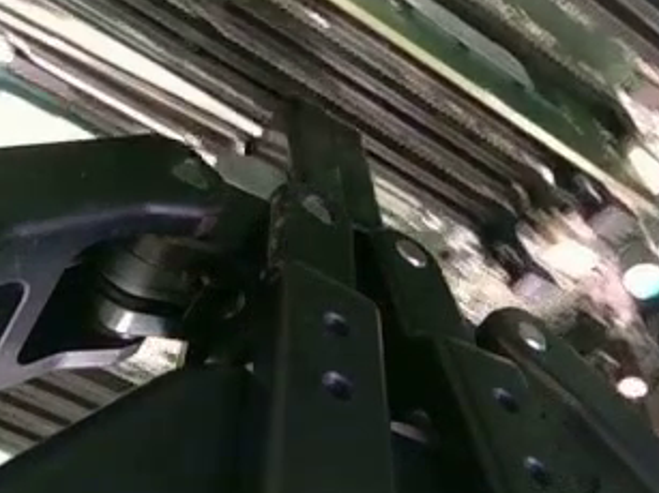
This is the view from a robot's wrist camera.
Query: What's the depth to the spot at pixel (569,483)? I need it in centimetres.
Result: approx. 8.8 centimetres
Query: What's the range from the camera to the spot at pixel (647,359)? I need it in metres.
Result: approx. 0.209 metres
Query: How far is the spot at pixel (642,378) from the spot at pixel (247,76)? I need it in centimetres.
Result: approx. 11.6 centimetres
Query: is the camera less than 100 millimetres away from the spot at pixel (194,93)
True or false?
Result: false
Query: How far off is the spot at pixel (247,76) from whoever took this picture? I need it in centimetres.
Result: approx. 15.8 centimetres
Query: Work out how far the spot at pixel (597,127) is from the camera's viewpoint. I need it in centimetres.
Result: approx. 15.7 centimetres
